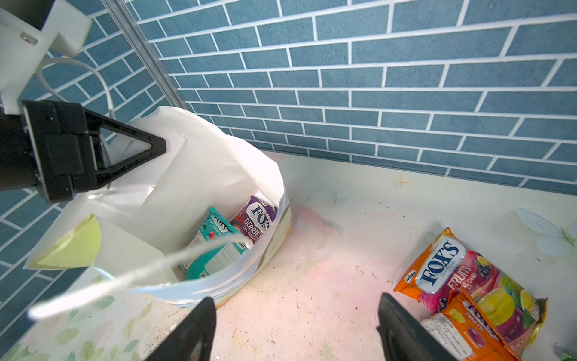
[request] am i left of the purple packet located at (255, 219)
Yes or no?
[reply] no
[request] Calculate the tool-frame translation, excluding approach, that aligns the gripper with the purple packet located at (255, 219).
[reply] 6.5 cm left and 12.5 cm down
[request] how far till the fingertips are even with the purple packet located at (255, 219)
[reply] ~24.6 cm
